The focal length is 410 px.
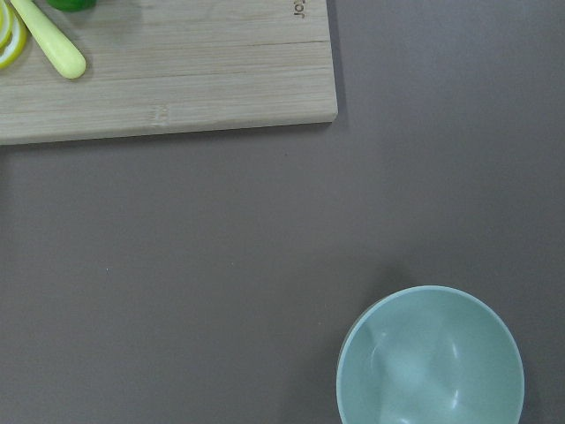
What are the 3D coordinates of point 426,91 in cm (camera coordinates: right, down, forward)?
(12.6, -10.7, 35.8)

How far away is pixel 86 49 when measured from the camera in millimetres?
321

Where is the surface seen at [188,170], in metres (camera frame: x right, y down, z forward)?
(-0.077, -0.035, 0.335)

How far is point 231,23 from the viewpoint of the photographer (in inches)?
13.13

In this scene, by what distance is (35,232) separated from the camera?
321 mm

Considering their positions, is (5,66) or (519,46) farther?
(519,46)

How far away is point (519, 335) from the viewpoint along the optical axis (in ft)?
1.136

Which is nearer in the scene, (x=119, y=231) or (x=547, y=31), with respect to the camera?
(x=119, y=231)

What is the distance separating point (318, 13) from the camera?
341 millimetres

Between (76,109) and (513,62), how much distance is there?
37.4 cm

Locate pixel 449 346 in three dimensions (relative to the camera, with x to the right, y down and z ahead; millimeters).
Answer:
(133, 106, 328)

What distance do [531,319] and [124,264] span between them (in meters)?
0.342

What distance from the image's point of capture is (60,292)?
318 mm

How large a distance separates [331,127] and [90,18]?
8.30 inches

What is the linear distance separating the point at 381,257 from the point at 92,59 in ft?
0.920

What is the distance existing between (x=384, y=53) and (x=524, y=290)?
0.237 meters

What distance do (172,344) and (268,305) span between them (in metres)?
0.081

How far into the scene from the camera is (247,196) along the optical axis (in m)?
0.337

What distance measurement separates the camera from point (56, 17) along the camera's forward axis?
0.320m

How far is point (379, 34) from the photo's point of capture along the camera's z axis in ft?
1.179

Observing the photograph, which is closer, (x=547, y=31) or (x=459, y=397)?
(x=459, y=397)
